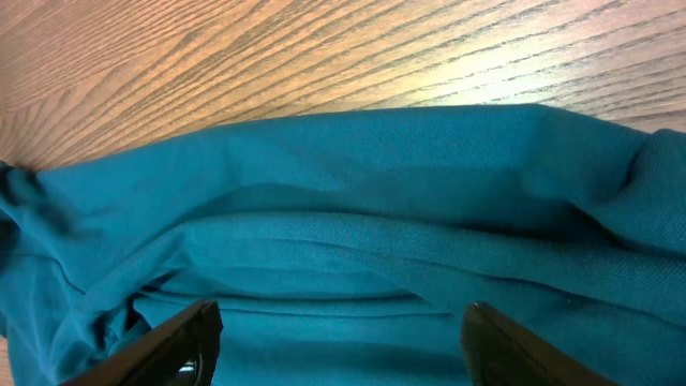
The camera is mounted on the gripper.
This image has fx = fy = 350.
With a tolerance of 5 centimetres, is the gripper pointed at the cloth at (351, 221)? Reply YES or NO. YES.
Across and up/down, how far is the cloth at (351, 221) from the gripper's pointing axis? Aligning the claw with the cloth at (351, 221) in the gripper's own frame takes 0.6 centimetres to the right and 2.3 centimetres down.
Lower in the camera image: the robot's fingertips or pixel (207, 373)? Pixel (207, 373) is lower in the camera image.
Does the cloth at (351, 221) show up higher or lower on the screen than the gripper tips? In the photo, the cloth at (351, 221) appears higher than the gripper tips.
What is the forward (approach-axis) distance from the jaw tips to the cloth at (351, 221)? Ignoring sideways offset, the cloth at (351, 221) is ahead of the fingertips along the tool axis by 9.5 centimetres.
